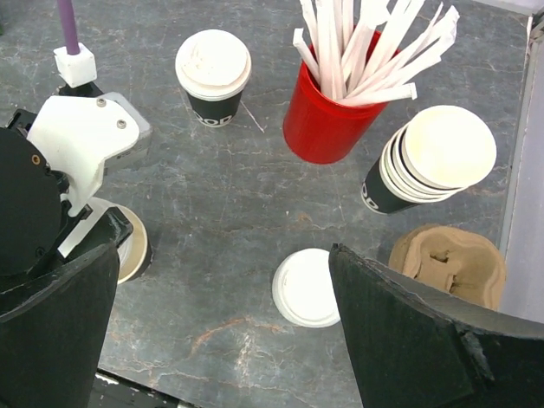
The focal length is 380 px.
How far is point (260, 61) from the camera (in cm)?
56.8
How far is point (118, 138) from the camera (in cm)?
21.7
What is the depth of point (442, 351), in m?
0.072
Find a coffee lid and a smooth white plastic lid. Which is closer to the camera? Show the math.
Coffee lid: at (449, 143), depth: about 36.1 cm
Smooth white plastic lid: at (211, 58), depth: about 43.4 cm
Comparison: 36.1 < 43.4
Closer to the camera: coffee lid
